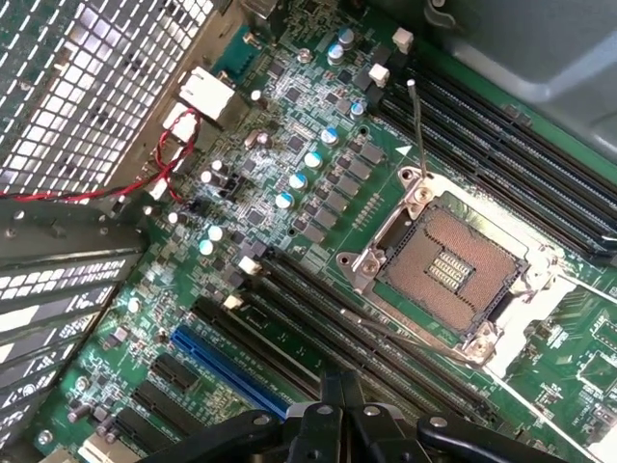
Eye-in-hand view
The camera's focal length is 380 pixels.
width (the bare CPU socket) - 5.9 cm
